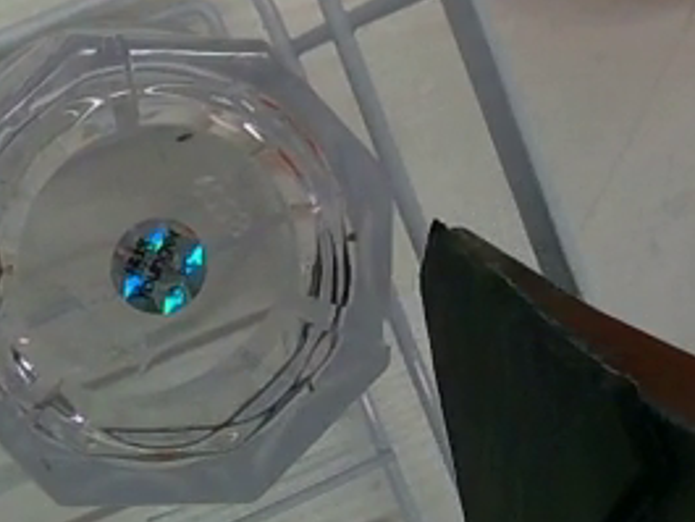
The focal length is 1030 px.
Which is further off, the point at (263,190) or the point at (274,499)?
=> the point at (274,499)
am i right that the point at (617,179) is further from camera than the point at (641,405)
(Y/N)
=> Y
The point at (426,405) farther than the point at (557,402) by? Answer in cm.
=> 15.4 centimetres
